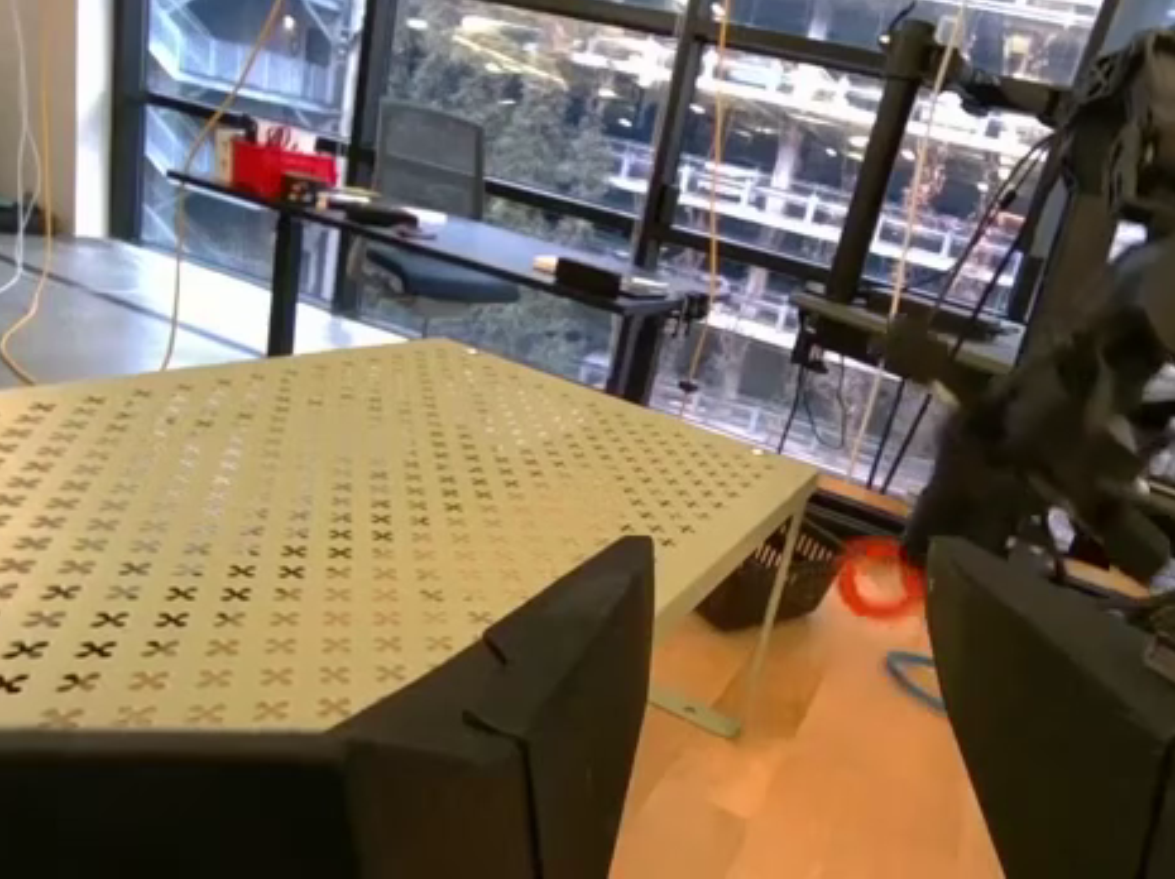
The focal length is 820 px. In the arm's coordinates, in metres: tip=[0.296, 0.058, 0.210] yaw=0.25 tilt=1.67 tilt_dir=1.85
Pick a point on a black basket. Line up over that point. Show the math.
Black basket: pixel (736, 604)
Spot straight below the gripper: below the picture
Error right in the picture ≈ 0.054 m
Error up in the picture ≈ 0.394 m
Picture right, in the arm's axes = (cos(yaw), sin(yaw)) = (cos(0.25), sin(0.25)) = (0.969, 0.247)
Picture up, in the arm's axes = (-sin(yaw), cos(yaw)) = (-0.247, 0.969)
Move = error right · picture right + error up · picture up = 0.054 · (0.969, 0.247) + 0.394 · (-0.247, 0.969) = (-0.045, 0.395) m
Goal = tip + move = (0.296, 0.058) + (-0.045, 0.395) = (0.251, 0.453) m
Distance to move = √((-0.045)² + 0.395²) = 0.398 m
Lined up before the move (within 0.02 m)? 0.398 ≥ 0.02, so no
